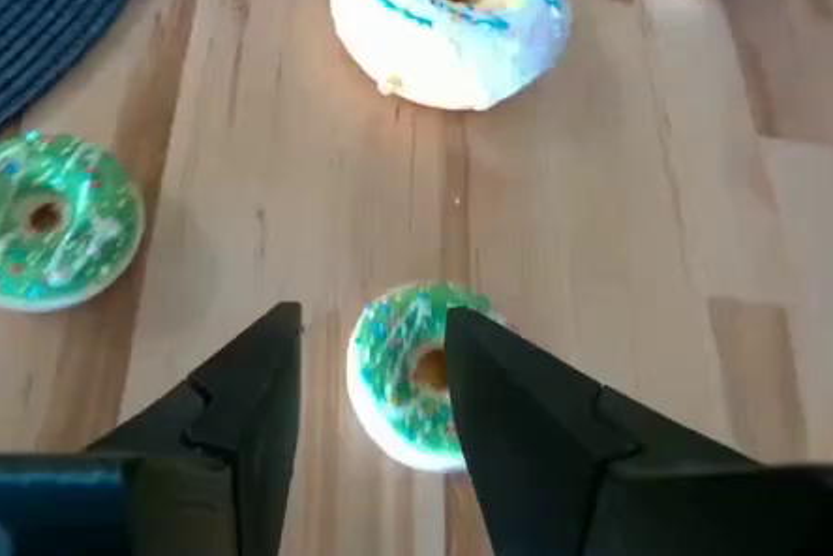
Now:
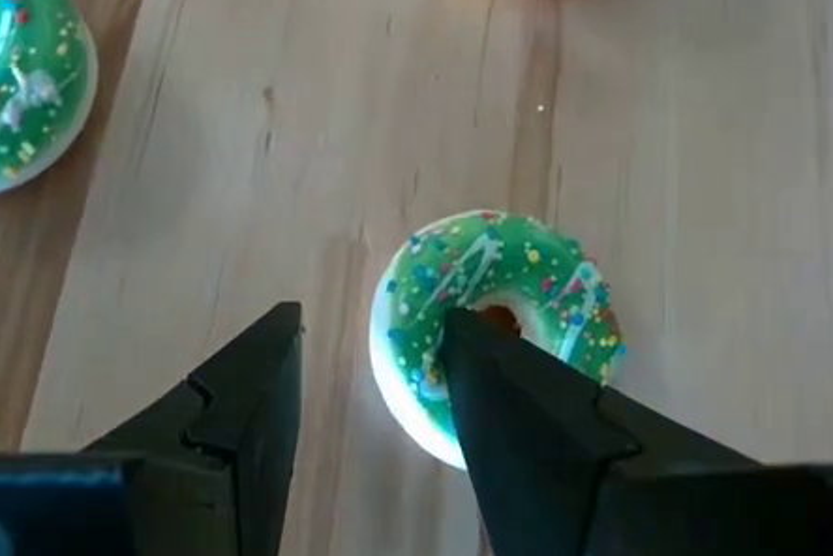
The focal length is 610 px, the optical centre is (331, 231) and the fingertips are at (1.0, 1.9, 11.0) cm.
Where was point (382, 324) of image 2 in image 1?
[355, 367]
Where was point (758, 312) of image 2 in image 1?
[642, 336]
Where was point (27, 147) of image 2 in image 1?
[103, 269]
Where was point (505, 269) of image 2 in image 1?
[434, 321]
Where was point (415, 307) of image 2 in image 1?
[374, 354]
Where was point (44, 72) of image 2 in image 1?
[113, 217]
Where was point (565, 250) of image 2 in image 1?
[476, 303]
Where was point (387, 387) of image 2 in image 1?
[360, 419]
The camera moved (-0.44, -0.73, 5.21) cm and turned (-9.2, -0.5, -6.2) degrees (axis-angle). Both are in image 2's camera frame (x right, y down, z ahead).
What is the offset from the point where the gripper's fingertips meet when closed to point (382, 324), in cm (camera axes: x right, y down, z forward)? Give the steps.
Match in image 1: (355, 367)
Lens distortion: small
Without the rotation = (355, 367) rotated by (9.2, 0.5, 6.2) degrees = (350, 269)
Parallax in y = 269 − 324 = -55 px
Pixels from centre = 269 − 231 = 38 px
Depth = (focal length × move down − pixels from centre × move ahead) ÷ parallax = (610 × (-0.73) − 38 × 5.21) ÷ (-55) = (-445.3 − 197.98) ÷ (-55) = -643.28 ÷ (-55) = 11.7 cm
Right of the camera = (x − centre x) × depth ÷ focal length = (382 − 331) × 11.7 ÷ 610 = 1.0 cm
Down from the camera = (y − centre y) × depth ÷ focal length = (324 − 231) × 11.7 ÷ 610 = 1.8 cm
From the fingertips = (right, down, depth) − fingertips = (1.0, 1.8, 11.7) − (1.0, 1.9, 11.0) = (0.0, -0.1, 0.7) cm
Between the fingers? maybe
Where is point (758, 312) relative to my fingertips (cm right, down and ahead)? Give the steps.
Match in image 1: (642, 336)
Lens distortion: small
Without the rotation = (642, 336) rotated by (9.2, 0.5, 6.2) degrees = (635, 270)
Parallax in x = 635 − 758 = -123 px
Pixels from centre = 635 − 331 = 304 px
Depth = (focal length × move right − pixels from centre × move ahead) ÷ parallax = (610 × (-0.44) − 304 × 5.21) ÷ (-123) = (-268.4 − 1583.84) ÷ (-123) = -1852.24 ÷ (-123) = 15.1 cm
Right of the camera ≈ 10.8 cm
Down from the camera ≈ 2.0 cm
From the fingertips = (right, down, depth) − fingertips = (10.8, 2.0, 15.1) − (1.0, 1.9, 11.0) = (9.8, 0.1, 4.1) cm
Between the fingers? no
